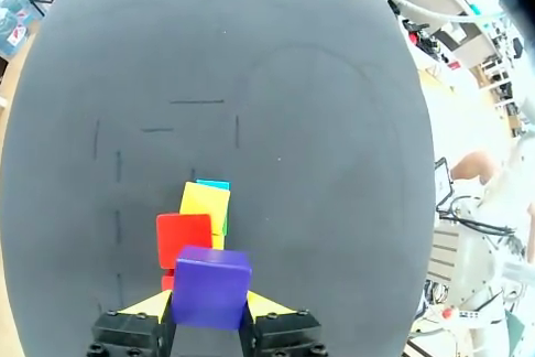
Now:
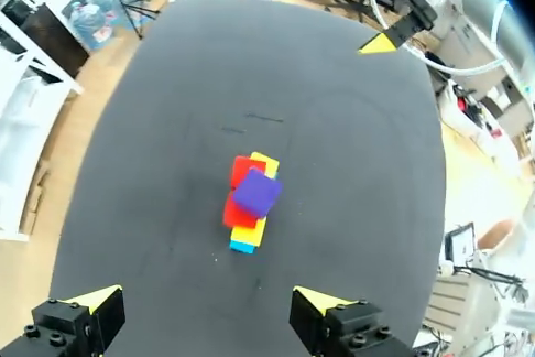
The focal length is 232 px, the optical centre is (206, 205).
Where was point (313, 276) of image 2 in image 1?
[295, 286]
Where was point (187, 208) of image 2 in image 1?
[126, 244]
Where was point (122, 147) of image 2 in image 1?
[35, 182]
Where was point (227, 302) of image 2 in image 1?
[204, 335]
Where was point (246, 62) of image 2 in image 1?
[161, 31]
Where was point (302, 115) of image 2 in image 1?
[246, 86]
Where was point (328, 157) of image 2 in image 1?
[290, 136]
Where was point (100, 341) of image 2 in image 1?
on the gripper
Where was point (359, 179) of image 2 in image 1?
[333, 157]
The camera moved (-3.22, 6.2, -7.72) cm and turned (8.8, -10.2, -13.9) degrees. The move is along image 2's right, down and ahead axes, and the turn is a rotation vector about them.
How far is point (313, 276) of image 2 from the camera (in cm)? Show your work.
Same point in image 1: (295, 286)
Lens distortion: too large to triangulate
Depth ≈ 28.9 cm
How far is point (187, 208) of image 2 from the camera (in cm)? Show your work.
Same point in image 1: (126, 244)
Lens distortion: small
Without the rotation = (126, 244) rotated by (-8.8, 10.2, 13.9) degrees = (157, 263)
Parallax in y = 263 - 208 = 55 px
Pixels from centre = 263 - 205 = 58 px
Depth = (focal length · move down - pixels from centre · move ahead) / parallax = (232 · 6.2 - 58 · (-7.72)) / 55 = (1438.4 - (-447.76)) / 55 = 1886.16 / 55 = 34.3 cm
